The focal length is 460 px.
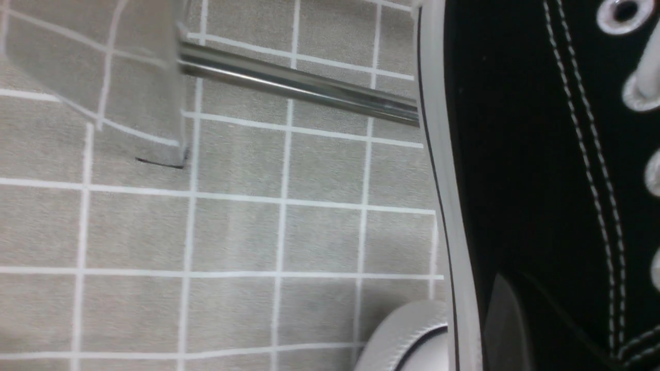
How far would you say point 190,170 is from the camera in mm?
316

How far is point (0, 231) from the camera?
0.906 feet

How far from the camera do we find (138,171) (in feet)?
0.992

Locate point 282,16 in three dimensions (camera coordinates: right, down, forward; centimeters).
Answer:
(-3.6, -12.6, 33.7)

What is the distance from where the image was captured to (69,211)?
289 millimetres

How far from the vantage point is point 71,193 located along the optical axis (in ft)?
0.948

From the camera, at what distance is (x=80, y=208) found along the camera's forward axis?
292mm

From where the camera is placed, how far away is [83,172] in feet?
0.954

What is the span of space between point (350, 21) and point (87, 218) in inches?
9.14

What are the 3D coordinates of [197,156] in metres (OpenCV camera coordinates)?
(-0.091, -0.023, 0.317)

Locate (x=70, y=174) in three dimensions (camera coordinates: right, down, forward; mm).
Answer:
(-161, -10, 288)

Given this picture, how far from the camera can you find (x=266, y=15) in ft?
1.091

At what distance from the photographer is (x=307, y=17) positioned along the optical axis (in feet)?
1.131
